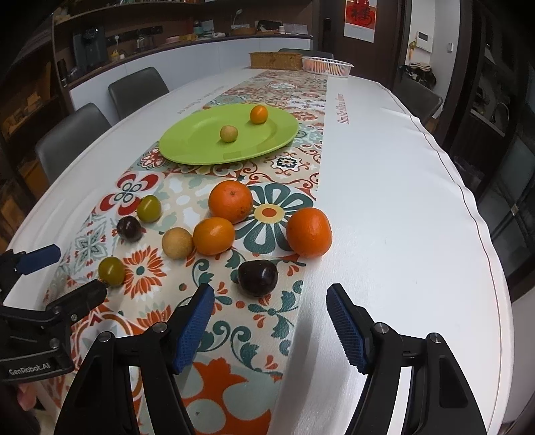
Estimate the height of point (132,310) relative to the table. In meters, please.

0.000 m

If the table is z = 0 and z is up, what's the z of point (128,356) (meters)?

0.073 m

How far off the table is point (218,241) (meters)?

0.020 m

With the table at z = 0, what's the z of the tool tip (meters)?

0.024 m

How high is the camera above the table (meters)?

0.149 m

